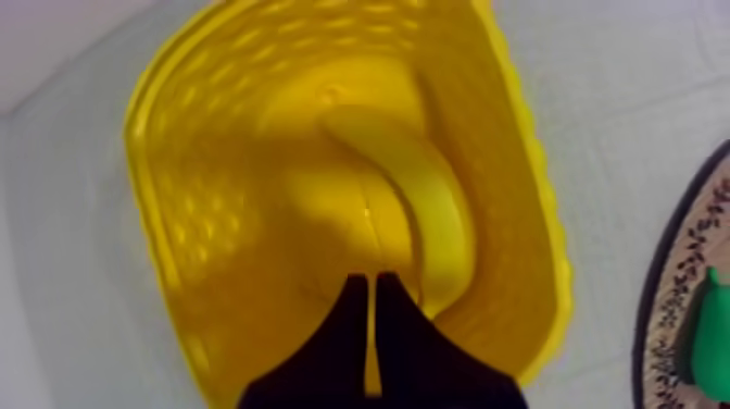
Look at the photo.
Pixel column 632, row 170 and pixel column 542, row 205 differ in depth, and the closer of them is pixel column 542, row 205.
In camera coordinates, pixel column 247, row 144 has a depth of 27 centimeters.
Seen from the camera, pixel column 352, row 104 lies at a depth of 27 centimeters.
